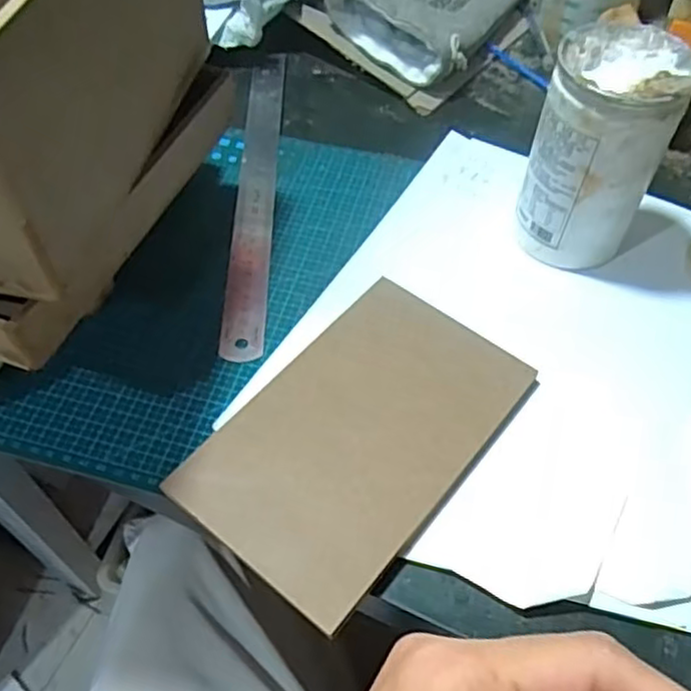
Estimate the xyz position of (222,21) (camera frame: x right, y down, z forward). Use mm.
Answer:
(-103, -271, 570)

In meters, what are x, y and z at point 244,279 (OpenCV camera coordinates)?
(-0.065, -0.042, 0.441)

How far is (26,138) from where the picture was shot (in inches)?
9.98

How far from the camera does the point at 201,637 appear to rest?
533 mm

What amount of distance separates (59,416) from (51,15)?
21.0 centimetres

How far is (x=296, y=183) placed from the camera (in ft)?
1.635

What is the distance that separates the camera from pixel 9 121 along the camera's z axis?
24.2 cm

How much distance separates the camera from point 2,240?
270mm

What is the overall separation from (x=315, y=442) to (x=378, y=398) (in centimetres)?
4.6

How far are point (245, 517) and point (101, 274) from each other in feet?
0.450

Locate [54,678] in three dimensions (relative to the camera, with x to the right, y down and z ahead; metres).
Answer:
(-0.425, 0.486, 0.994)

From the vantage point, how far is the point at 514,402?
15.10 inches

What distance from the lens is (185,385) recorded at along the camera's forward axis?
0.393m

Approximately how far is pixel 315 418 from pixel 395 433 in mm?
44

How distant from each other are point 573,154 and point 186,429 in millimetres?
268

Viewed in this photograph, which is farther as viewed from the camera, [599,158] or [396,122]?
[396,122]

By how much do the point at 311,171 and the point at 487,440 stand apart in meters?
0.250

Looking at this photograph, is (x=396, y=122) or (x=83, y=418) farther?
(x=396, y=122)

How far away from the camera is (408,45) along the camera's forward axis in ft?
1.883

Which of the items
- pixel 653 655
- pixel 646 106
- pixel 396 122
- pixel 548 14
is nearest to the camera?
pixel 653 655

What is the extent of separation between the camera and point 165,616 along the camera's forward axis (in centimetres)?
54.1

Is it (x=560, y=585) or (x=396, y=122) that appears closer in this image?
(x=560, y=585)

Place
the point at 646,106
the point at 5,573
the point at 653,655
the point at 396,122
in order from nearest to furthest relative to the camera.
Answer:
the point at 653,655 → the point at 646,106 → the point at 396,122 → the point at 5,573
